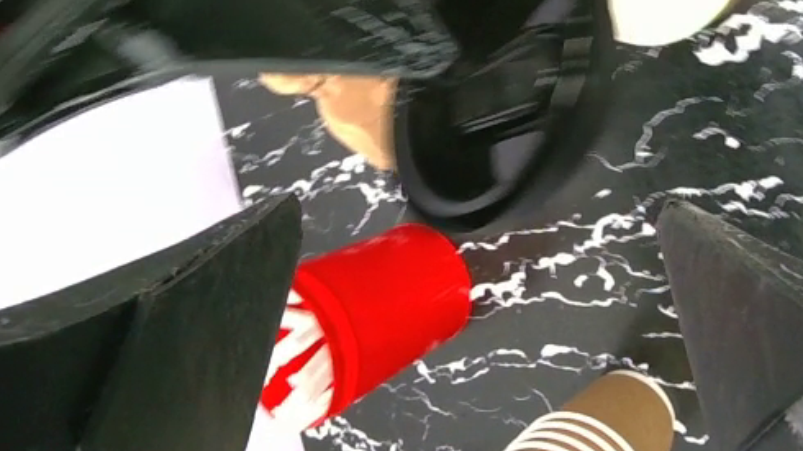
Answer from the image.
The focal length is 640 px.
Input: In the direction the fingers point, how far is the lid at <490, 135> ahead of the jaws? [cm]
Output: 3.5 centimeters more.
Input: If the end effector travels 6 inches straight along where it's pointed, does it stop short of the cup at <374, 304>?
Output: no
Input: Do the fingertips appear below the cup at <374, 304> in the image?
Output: No.
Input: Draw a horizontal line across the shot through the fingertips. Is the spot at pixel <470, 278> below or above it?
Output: The spot at pixel <470, 278> appears below the fingertips in the shot.
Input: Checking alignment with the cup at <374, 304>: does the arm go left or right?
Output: My answer: left.
